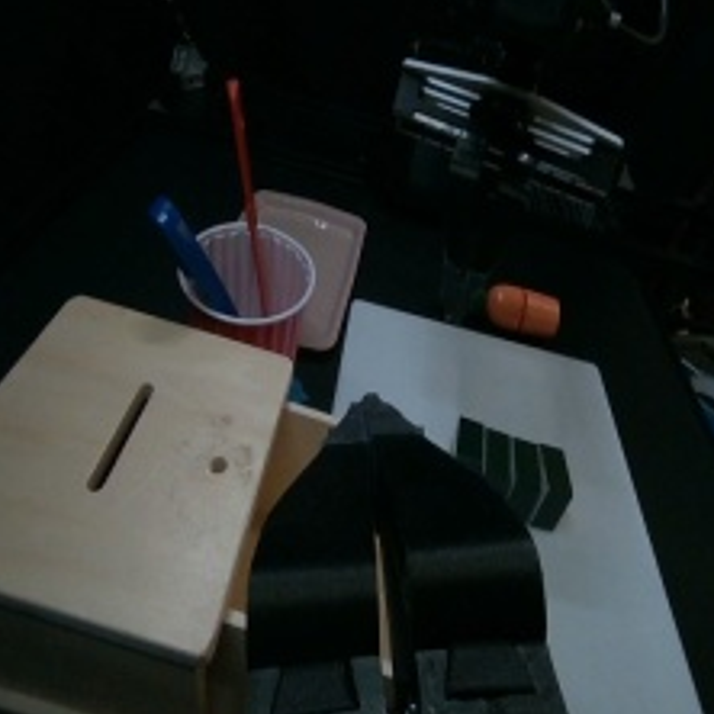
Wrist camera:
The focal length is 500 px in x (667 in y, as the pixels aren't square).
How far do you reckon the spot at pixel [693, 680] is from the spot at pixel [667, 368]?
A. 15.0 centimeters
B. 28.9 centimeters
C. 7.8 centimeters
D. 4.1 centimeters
B
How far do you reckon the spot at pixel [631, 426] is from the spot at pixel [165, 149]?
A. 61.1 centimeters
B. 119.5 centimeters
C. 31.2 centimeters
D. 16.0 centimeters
A
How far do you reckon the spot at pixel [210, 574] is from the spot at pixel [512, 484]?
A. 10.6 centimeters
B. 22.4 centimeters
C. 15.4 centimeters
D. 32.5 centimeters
B
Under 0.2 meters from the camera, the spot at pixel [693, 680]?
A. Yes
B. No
B
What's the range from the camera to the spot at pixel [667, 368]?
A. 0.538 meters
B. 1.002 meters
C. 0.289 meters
A
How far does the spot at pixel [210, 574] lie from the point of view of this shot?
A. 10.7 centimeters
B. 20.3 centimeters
B
